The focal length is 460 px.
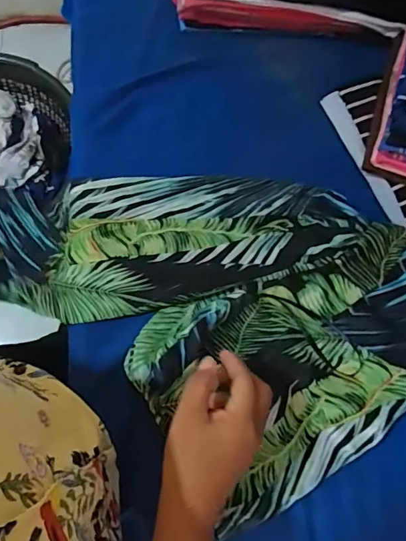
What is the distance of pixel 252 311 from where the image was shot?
0.473 meters

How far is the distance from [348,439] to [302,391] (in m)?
0.058

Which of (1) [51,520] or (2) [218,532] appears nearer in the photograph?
(1) [51,520]

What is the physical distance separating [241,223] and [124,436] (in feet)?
0.821

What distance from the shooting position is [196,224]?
50.2cm

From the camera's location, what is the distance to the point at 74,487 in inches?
11.22

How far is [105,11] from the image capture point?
53.8 centimetres

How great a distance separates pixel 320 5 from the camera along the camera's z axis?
53.9 centimetres

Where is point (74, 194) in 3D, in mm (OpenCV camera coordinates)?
(-142, -84, 492)

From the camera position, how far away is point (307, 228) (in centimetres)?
51.1

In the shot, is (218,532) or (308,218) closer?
(218,532)

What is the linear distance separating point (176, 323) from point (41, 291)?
0.160 m

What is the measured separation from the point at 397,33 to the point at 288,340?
15.61 inches

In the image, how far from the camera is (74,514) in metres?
0.274

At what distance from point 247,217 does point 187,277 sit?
100 mm

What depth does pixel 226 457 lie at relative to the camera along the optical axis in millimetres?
336

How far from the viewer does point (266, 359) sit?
462 millimetres

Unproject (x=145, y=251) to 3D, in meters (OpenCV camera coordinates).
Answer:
(-0.063, -0.020, 0.484)

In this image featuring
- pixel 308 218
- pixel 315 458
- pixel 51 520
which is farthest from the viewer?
pixel 308 218

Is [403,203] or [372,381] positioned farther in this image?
[403,203]

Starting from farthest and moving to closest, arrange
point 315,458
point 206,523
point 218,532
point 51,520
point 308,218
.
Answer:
point 308,218, point 315,458, point 218,532, point 206,523, point 51,520

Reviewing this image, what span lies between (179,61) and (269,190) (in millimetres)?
190

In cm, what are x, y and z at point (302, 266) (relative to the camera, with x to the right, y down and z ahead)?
(10.2, -0.5, 50.0)
